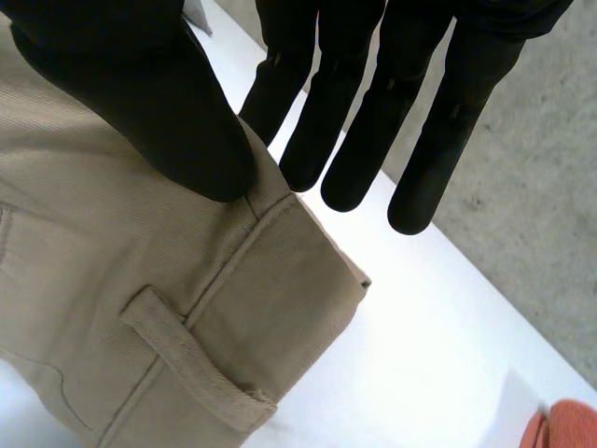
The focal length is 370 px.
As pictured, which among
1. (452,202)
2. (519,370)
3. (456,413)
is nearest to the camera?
(456,413)

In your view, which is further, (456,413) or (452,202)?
(452,202)

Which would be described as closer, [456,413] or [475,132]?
[456,413]

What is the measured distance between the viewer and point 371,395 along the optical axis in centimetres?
29.9

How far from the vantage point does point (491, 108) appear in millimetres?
557

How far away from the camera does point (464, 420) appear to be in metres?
0.34

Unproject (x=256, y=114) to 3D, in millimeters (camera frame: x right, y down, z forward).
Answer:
(-14, -39, 133)

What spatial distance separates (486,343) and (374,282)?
181mm

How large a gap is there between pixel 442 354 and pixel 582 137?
1.207 ft

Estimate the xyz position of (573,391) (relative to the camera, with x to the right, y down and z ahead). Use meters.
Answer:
(0.386, 0.237, 0.506)

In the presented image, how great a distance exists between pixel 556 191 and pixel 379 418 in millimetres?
442

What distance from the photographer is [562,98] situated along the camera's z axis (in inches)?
19.91

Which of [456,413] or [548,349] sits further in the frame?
[548,349]

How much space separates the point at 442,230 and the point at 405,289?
25.1 cm

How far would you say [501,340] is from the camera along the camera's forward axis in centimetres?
47.9

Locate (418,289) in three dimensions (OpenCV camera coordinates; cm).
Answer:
(14.8, 8.3, 44.1)

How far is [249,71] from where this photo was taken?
0.65 metres

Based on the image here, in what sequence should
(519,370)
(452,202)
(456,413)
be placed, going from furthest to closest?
(452,202)
(519,370)
(456,413)

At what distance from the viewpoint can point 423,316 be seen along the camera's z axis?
0.41 metres

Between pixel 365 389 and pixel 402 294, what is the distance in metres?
0.14

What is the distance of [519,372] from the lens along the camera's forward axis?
45.3cm

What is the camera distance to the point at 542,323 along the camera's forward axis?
56.7 centimetres

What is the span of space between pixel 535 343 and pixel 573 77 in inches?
14.78
